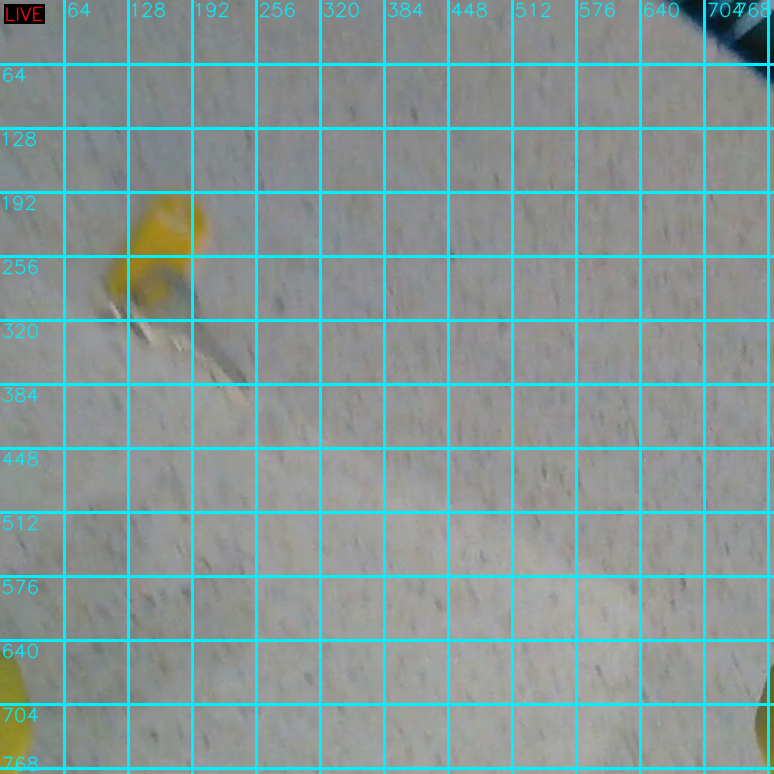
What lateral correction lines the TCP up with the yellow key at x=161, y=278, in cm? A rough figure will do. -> About 8 cm to the left, I think.
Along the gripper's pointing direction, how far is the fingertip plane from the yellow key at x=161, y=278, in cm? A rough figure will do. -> That'd be 19 cm.
